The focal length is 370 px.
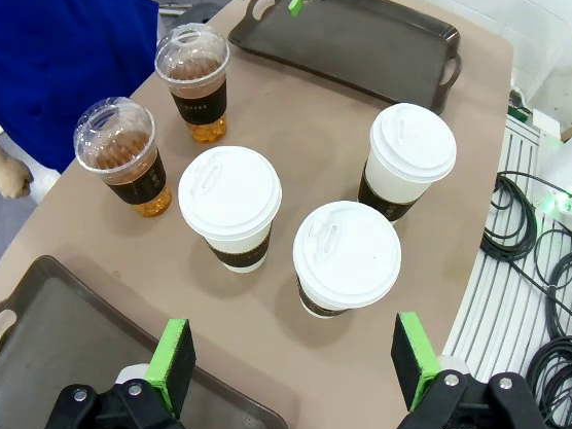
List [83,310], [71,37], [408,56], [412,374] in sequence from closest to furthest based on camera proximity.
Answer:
1. [412,374]
2. [83,310]
3. [71,37]
4. [408,56]

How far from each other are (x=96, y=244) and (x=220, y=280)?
18.2 centimetres

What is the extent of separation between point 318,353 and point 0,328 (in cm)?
43.4

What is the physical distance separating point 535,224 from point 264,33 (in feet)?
2.127

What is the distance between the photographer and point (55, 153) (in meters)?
0.677

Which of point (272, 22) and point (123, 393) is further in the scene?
point (272, 22)

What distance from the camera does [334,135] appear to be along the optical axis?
0.542 meters

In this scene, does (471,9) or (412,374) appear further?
(471,9)

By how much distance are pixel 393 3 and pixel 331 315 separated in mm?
625

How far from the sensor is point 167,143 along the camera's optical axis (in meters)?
0.530

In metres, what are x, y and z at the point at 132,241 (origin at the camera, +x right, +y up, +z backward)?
(-0.203, -0.036, -0.463)

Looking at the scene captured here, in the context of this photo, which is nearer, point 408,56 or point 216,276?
point 216,276

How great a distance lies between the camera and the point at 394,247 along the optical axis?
296mm

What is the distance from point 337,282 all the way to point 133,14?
2.034ft

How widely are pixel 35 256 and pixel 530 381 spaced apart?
2.672ft

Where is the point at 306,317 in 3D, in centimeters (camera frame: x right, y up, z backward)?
(2.4, -12.2, -43.1)

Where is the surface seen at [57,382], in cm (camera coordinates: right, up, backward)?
(-28.7, -21.4, -37.5)

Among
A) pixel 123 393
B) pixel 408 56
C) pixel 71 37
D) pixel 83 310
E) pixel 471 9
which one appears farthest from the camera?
pixel 471 9

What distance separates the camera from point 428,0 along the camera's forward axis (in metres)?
1.267

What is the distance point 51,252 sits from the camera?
0.451 m

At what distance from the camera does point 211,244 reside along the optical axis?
0.346m

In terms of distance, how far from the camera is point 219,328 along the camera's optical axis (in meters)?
0.421

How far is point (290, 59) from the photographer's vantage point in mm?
606
